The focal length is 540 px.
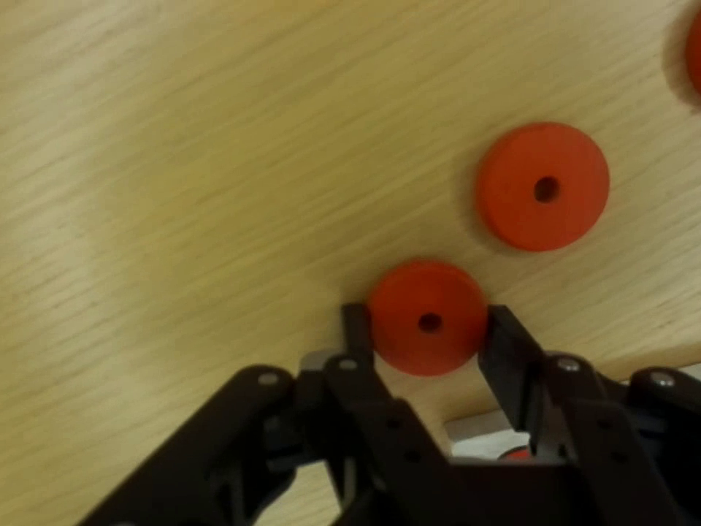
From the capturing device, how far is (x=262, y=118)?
15.3 cm

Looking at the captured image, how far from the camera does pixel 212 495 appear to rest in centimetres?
8.7

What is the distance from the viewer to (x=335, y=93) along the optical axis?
0.500ft

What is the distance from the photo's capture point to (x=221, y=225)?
161 millimetres

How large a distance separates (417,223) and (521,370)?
0.053 meters

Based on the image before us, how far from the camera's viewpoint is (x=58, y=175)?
0.153 meters

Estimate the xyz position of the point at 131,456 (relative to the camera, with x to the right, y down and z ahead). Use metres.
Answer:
(-0.075, 0.067, 0.181)

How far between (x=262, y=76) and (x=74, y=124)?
0.055 m

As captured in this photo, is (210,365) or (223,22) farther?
(210,365)

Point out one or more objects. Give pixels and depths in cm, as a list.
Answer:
- orange token [401, 343]: 16.4 cm

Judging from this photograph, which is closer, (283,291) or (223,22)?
(223,22)

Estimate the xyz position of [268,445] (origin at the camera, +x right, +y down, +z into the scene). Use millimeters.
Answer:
(-18, 39, 113)

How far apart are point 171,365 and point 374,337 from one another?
67 millimetres

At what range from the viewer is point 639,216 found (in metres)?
0.169

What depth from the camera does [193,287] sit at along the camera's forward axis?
6.51 inches

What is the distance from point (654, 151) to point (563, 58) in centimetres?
4.0

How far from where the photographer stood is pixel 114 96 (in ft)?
0.486

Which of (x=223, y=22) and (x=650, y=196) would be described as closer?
(x=223, y=22)
